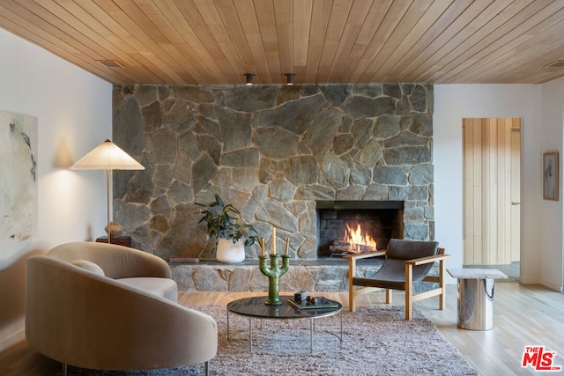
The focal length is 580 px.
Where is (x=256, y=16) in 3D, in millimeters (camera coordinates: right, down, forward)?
(-177, -1171, 3980)

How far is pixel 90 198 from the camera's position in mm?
6395

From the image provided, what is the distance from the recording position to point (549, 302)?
6066 mm

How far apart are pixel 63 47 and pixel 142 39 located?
2.72 ft

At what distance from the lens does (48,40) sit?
4742mm

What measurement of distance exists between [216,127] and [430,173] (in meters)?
2.61

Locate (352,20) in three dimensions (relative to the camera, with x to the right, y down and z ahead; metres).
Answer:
(0.50, -1.17, 4.08)

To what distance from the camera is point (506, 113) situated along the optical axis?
701 centimetres

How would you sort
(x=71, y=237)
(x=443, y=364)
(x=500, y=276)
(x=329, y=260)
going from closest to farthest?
(x=443, y=364) → (x=500, y=276) → (x=71, y=237) → (x=329, y=260)

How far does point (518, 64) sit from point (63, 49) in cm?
427

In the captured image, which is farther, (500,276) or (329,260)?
(329,260)

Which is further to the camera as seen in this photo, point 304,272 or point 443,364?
point 304,272

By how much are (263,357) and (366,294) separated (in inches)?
101

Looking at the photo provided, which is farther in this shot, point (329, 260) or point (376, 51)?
point (329, 260)

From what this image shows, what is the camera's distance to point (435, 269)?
661 centimetres

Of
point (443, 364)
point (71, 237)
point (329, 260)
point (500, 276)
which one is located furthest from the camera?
point (329, 260)

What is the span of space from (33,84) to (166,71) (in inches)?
58.5

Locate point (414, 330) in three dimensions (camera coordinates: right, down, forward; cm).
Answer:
(111, 119, 488)

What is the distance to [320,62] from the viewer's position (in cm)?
558

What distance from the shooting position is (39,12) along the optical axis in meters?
3.90

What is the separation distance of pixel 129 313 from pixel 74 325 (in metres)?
0.36

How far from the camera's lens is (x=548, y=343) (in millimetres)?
4570

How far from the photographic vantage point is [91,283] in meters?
3.59
